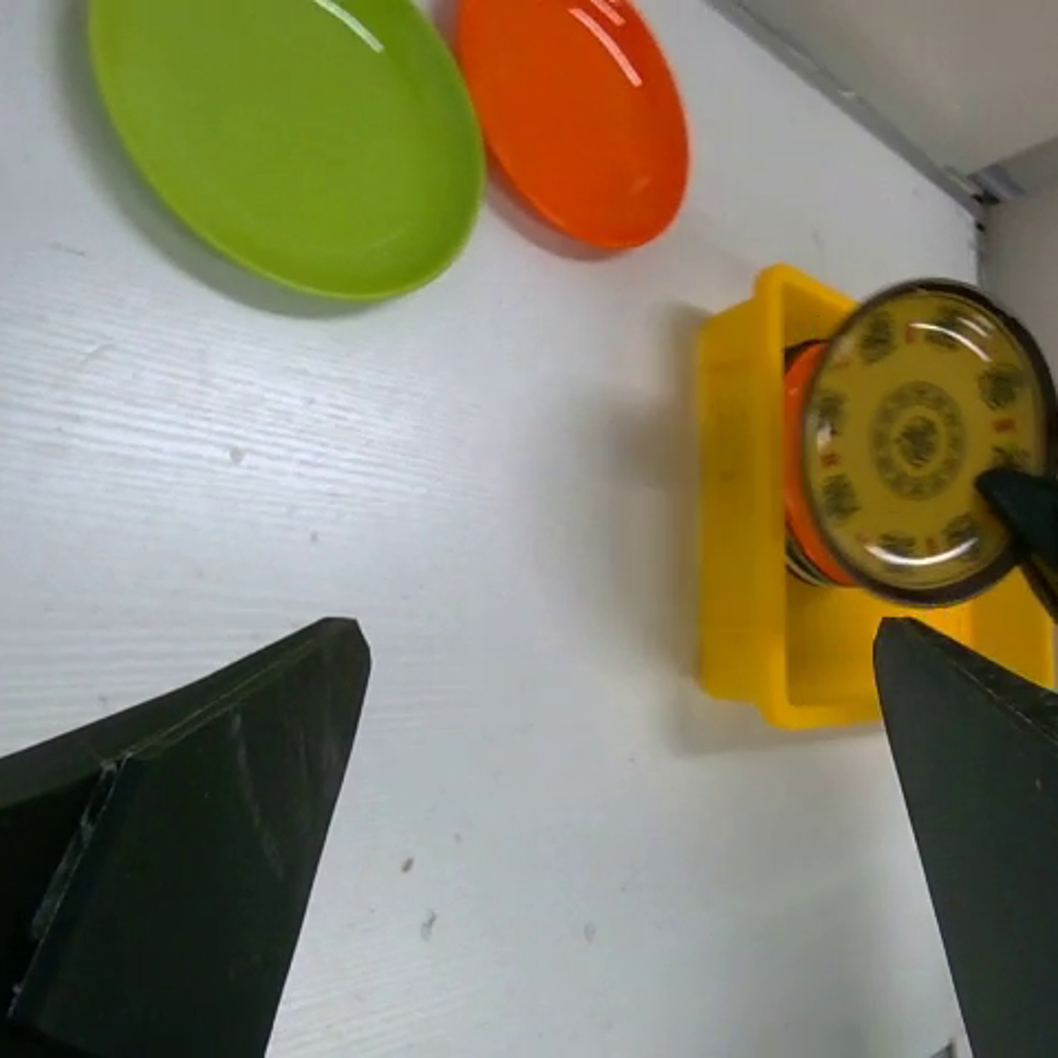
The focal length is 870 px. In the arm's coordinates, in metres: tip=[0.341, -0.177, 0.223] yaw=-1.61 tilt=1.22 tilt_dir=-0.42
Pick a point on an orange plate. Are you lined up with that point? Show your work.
Orange plate: pixel (571, 87)
Spot straight below the gripper: (204, 664)
Offset right in the image ≈ 0.147 m
Offset up in the image ≈ 0.292 m
Image right, in the arm's axes = (cos(yaw), sin(yaw)) = (cos(-1.61), sin(-1.61)) = (-0.039, -0.999)
Image up, in the arm's axes = (-sin(yaw), cos(yaw)) = (0.999, -0.039)
Move = offset right × image right + offset up × image up = 0.147 × (-0.039, -0.999) + 0.292 × (0.999, -0.039) = (0.286, -0.158) m
New position = tip + move = (0.341, -0.177) + (0.286, -0.158) = (0.627, -0.335) m
Distance to move = √(0.286² + (-0.158)²) = 0.327 m
Lined up (within 0.02 m)? 0.327 ≥ 0.02, so no
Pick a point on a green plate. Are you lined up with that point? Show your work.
Green plate: pixel (307, 133)
Spot straight below the gripper: (204, 664)
Offset right in the image ≈ 0.017 m
Offset up in the image ≈ 0.205 m
Image right, in the arm's axes = (cos(yaw), sin(yaw)) = (cos(-1.61), sin(-1.61)) = (-0.039, -0.999)
Image up, in the arm's axes = (-sin(yaw), cos(yaw)) = (0.999, -0.039)
Move = offset right × image right + offset up × image up = 0.017 × (-0.039, -0.999) + 0.205 × (0.999, -0.039) = (0.204, -0.025) m
New position = tip + move = (0.341, -0.177) + (0.204, -0.025) = (0.545, -0.202) m
Distance to move = √(0.204² + (-0.025)²) = 0.206 m
Lined up (within 0.02 m)? 0.206 ≥ 0.02, so no
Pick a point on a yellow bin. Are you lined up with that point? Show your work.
Yellow bin: pixel (754, 633)
Spot straight below the gripper: (204, 664)
Offset right in the image ≈ 0.248 m
Offset up in the image ≈ 0.019 m
Image right, in the arm's axes = (cos(yaw), sin(yaw)) = (cos(-1.61), sin(-1.61)) = (-0.039, -0.999)
Image up, in the arm's axes = (-sin(yaw), cos(yaw)) = (0.999, -0.039)
Move = offset right × image right + offset up × image up = 0.248 × (-0.039, -0.999) + 0.019 × (0.999, -0.039) = (0.009, -0.248) m
New position = tip + move = (0.341, -0.177) + (0.009, -0.248) = (0.350, -0.425) m
Distance to move = √(0.009² + (-0.248)²) = 0.248 m
Lined up (within 0.02 m)? 0.248 ≥ 0.02, so no
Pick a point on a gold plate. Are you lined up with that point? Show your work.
Gold plate: pixel (931, 395)
Spot straight below the gripper: (204, 664)
Offset right in the image ≈ 0.269 m
Offset up in the image ≈ 0.128 m
Image right, in the arm's axes = (cos(yaw), sin(yaw)) = (cos(-1.61), sin(-1.61)) = (-0.039, -0.999)
Image up, in the arm's axes = (-sin(yaw), cos(yaw)) = (0.999, -0.039)
Move = offset right × image right + offset up × image up = 0.269 × (-0.039, -0.999) + 0.128 × (0.999, -0.039) = (0.117, -0.274) m
New position = tip + move = (0.341, -0.177) + (0.117, -0.274) = (0.458, -0.451) m
Distance to move = √(0.117² + (-0.274)²) = 0.298 m
Lined up (within 0.02 m)? 0.298 ≥ 0.02, so no
